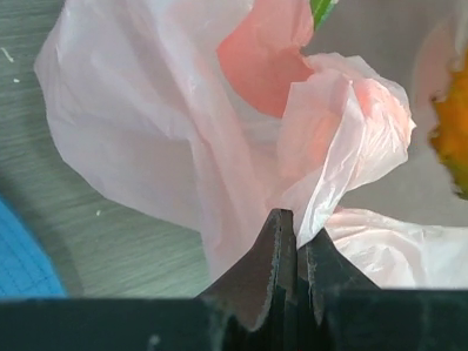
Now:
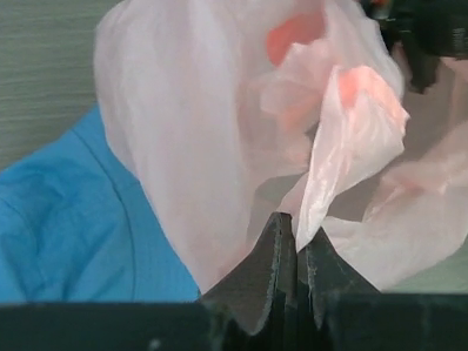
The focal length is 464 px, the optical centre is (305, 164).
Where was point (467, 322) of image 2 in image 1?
on the gripper
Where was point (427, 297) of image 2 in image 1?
on the gripper
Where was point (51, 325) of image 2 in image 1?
on the gripper
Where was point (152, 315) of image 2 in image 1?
on the gripper
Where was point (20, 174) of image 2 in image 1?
out of view
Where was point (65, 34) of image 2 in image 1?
out of view
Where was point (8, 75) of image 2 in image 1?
out of view
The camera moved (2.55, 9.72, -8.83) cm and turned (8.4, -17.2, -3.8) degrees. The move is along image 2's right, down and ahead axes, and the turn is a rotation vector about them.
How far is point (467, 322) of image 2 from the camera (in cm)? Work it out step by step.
Same point in image 1: it moves with the camera, so can't triangulate
Estimated depth ≈ 3.3 cm
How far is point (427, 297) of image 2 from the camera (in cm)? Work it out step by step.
Same point in image 1: it moves with the camera, so can't triangulate
Estimated depth ≈ 3.5 cm
